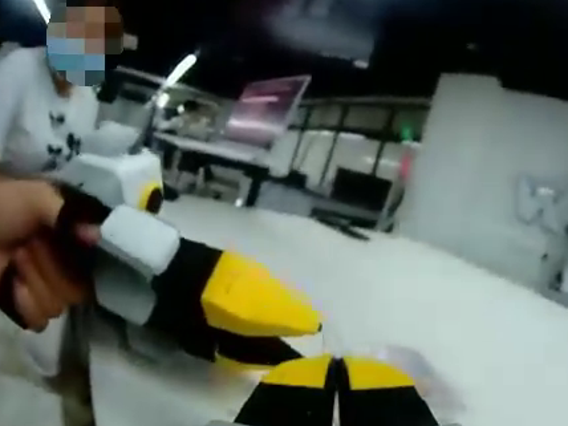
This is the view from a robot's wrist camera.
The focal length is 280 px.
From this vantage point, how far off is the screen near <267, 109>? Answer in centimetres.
77 centimetres

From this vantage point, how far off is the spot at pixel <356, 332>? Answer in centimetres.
25 centimetres

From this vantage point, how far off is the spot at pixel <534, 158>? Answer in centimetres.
190 centimetres

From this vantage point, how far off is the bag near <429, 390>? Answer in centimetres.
16 centimetres

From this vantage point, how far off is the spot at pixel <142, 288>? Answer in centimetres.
11 centimetres

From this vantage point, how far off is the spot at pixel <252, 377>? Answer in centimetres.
15 centimetres

